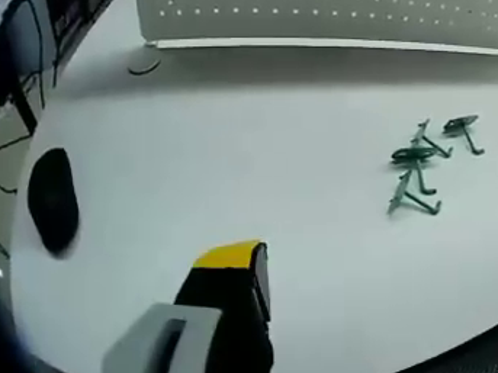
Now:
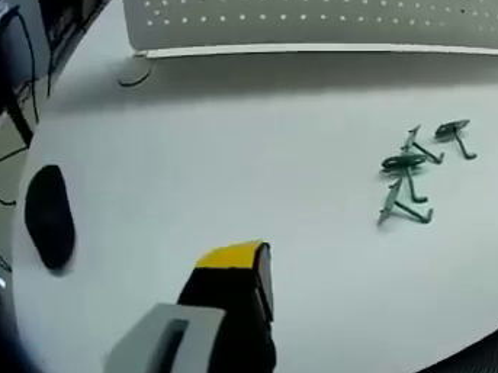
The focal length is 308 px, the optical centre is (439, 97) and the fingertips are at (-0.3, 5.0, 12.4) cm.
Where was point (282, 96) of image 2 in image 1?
[294, 89]
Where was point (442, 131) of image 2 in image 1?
[450, 126]
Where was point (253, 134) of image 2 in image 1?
[263, 125]
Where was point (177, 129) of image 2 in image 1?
[188, 119]
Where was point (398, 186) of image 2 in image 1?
[408, 178]
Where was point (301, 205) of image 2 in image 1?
[308, 196]
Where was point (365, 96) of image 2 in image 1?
[374, 92]
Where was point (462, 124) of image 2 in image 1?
[470, 119]
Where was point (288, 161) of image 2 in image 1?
[297, 153]
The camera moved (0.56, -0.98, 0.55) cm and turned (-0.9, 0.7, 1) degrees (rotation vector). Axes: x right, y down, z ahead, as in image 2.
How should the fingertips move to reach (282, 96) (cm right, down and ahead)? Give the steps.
Match in image 1: (294, 89)
Lens distortion: too large to triangulate
Estimated depth ≈ 30.3 cm
Right of the camera ≈ -17.0 cm
Down from the camera ≈ -0.1 cm
From the fingertips = (right, down, depth) - fingertips = (-17.0, -0.1, 30.3) - (-0.3, 5.0, 12.4) = (-16.7, -5.1, 17.9) cm
Between the fingers? no
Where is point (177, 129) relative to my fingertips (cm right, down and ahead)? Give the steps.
Match in image 1: (188, 119)
Lens distortion: too large to triangulate
Estimated depth ≈ 21.7 cm
Right of the camera ≈ -25.4 cm
Down from the camera ≈ 3.1 cm
From the fingertips = (right, down, depth) - fingertips = (-25.4, 3.1, 21.7) - (-0.3, 5.0, 12.4) = (-25.1, -1.9, 9.3) cm
Between the fingers? no
